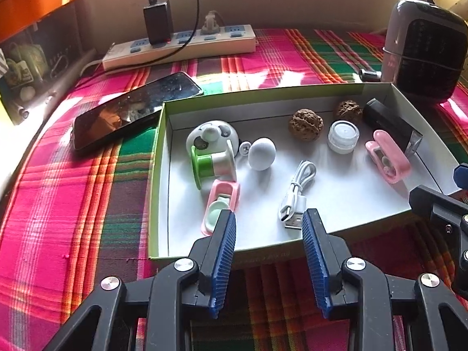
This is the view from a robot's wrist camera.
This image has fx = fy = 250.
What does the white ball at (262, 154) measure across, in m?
0.021 metres
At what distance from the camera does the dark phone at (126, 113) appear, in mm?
241 millimetres
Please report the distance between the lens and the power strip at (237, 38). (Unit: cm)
35.2 centimetres
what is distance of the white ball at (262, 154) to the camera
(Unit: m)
0.191 metres
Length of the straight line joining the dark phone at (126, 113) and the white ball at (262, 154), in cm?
16.4 centimetres
